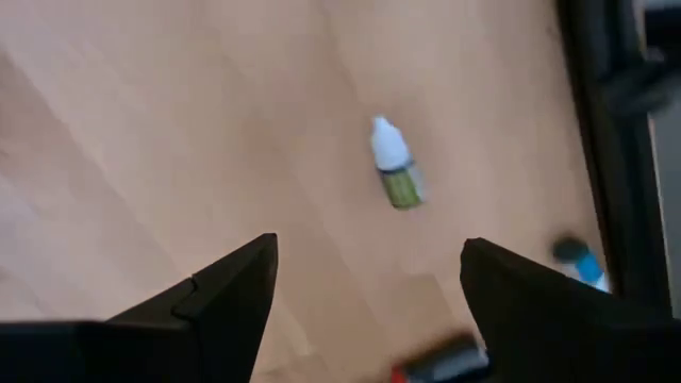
Need the camera-distance difference: point (563, 187) minus point (480, 25). A rough figure will do.

3 cm

Work out how far point (284, 95) is from the camera's viewpoint. A rough figure will do.

17 cm

I'm trying to figure out how much farther back point (310, 357) is than point (662, 216). Any idea? A rough figure will do.

6 cm

the camera and point (462, 212) more than 10 cm apart?

yes

dist point (310, 357) to point (563, 187)? A rough figure will do.

19 cm

How far from the camera would you say point (237, 77) is? A rough figure will do.

17 cm

Give me the direct distance from point (480, 25) to point (462, 212). A rough figure will do.

10 cm

